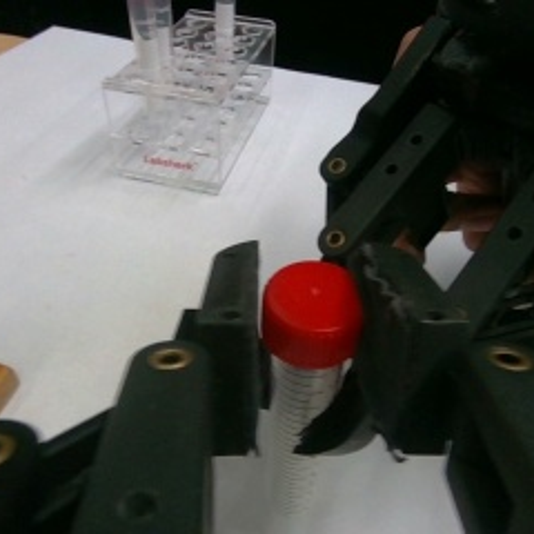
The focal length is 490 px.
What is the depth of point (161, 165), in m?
0.349
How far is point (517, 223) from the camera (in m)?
0.109
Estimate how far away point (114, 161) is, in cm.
37.7
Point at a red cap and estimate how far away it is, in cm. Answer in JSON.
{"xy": [312, 312], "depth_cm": 9.0}
